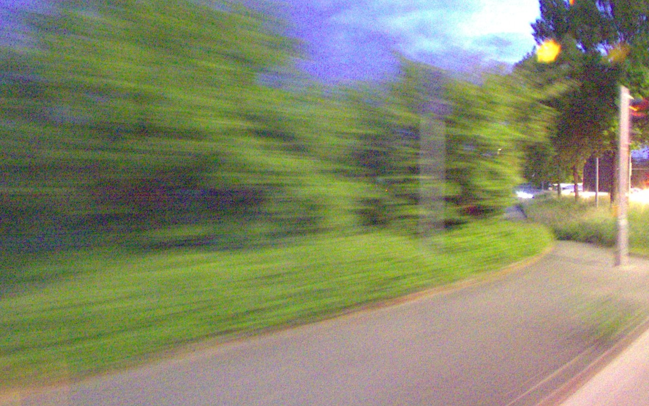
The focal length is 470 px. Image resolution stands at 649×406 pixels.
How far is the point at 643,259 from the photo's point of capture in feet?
32.1

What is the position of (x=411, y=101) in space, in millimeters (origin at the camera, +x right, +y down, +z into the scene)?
(1558, -1750, 8466)

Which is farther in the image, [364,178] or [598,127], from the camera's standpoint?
[598,127]

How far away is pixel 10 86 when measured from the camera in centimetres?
502

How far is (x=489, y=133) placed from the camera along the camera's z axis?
794cm

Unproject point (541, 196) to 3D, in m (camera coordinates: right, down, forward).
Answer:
(31.60, -1.00, 69.57)

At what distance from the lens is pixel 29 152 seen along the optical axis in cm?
395

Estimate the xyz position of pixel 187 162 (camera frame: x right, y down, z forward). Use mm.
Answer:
(-1435, -413, 4898)

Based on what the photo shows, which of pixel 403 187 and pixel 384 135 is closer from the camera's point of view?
pixel 384 135

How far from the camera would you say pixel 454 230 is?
919cm

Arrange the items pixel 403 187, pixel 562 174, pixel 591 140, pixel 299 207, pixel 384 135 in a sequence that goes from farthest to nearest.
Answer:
1. pixel 562 174
2. pixel 591 140
3. pixel 403 187
4. pixel 384 135
5. pixel 299 207

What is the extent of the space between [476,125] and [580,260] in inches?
151

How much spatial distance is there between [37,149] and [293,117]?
8.57 feet

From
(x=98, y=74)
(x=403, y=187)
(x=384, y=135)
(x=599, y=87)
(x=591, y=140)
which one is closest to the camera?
(x=98, y=74)

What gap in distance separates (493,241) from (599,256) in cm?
337

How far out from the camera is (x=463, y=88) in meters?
7.63

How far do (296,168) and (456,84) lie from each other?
365cm

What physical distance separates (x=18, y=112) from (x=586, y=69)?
62.3 feet

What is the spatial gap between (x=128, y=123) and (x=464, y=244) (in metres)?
5.46

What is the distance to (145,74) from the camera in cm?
420

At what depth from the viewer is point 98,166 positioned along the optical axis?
5242 mm

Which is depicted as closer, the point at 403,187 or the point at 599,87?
the point at 403,187

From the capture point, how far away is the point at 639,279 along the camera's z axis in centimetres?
772
